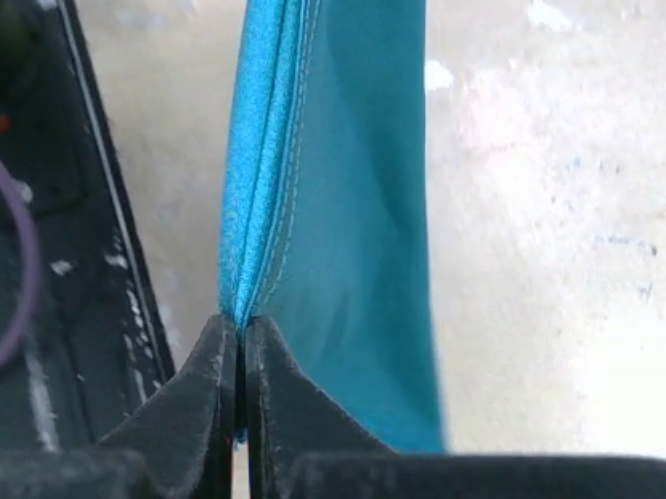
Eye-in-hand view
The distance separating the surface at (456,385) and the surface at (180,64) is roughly 23.2 cm.
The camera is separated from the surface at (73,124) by 38.1 cm.
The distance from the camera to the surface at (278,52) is 15.9 cm.
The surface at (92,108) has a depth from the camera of 39.5 cm.
